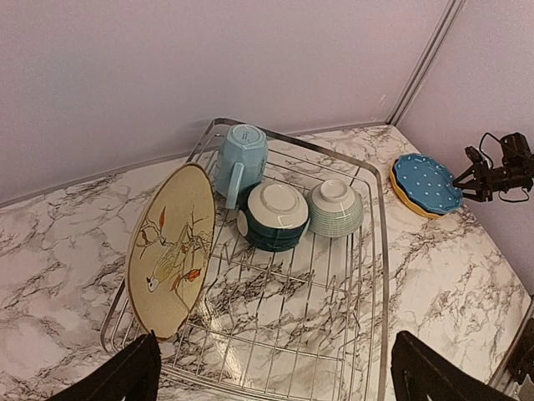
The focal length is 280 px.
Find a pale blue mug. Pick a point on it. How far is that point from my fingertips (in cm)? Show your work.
Where the fingertips would meet: pixel (275, 352), depth ≈ 9.3 cm
Pale blue mug: pixel (242, 159), depth ≈ 40.4 cm
Ahead = object depth − fingertip depth = 40.4 − 9.3 = 31.1 cm
Right of the fingertips ≈ -4.5 cm
Down from the fingertips ≈ -12.1 cm
Total distance = √(ahead² + right² + down²) = √(31.1² + (-4.5)² + (-12.1)²) = 33.7 cm
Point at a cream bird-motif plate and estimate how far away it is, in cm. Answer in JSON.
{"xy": [169, 250], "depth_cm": 29.6}
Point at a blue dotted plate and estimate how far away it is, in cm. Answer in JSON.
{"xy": [425, 180], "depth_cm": 64.4}
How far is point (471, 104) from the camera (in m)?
0.620
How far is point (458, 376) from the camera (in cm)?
5.6
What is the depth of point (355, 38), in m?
0.533
